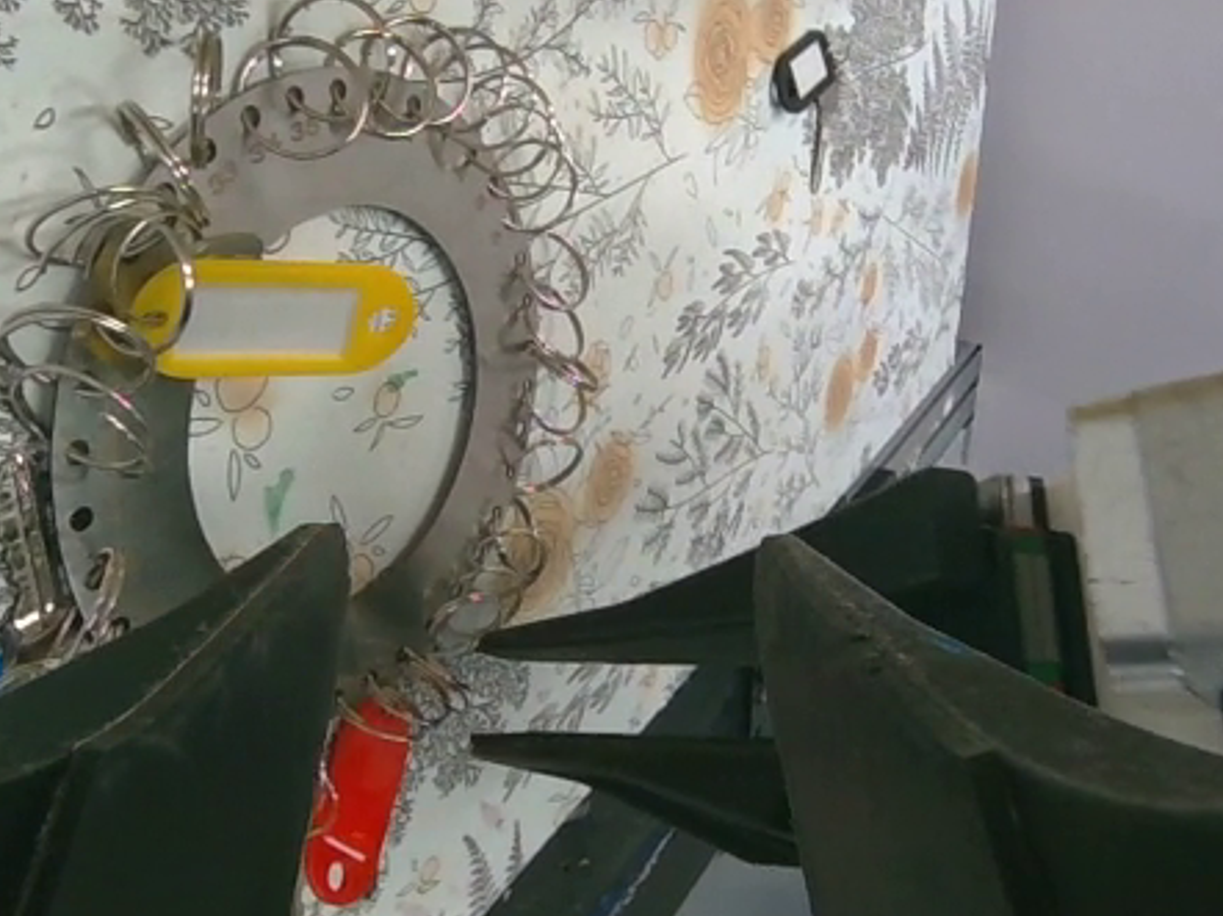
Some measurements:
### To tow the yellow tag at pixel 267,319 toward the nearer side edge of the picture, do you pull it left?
Yes

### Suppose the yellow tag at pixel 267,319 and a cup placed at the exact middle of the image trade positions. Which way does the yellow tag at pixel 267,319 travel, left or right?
Right

